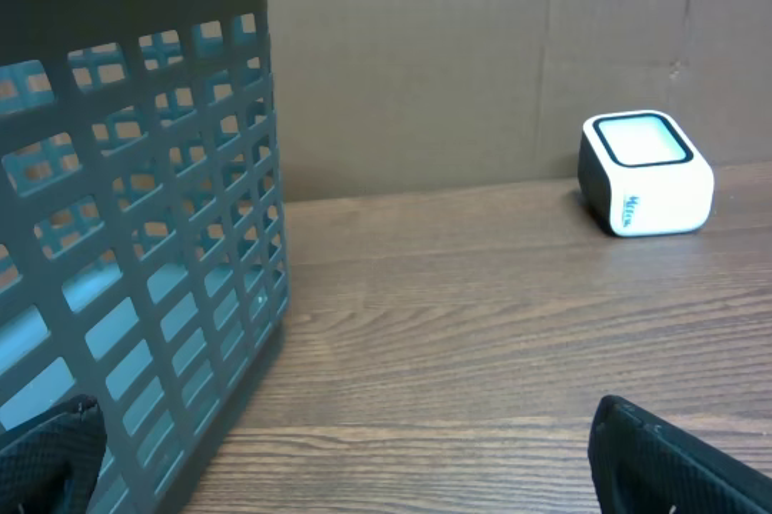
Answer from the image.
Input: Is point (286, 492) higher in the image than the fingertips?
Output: no
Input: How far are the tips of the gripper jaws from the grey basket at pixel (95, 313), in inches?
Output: 4.7
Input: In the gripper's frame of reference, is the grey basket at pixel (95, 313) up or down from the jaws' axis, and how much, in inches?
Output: 0.9 down
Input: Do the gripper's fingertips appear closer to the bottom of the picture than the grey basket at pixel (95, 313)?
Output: yes
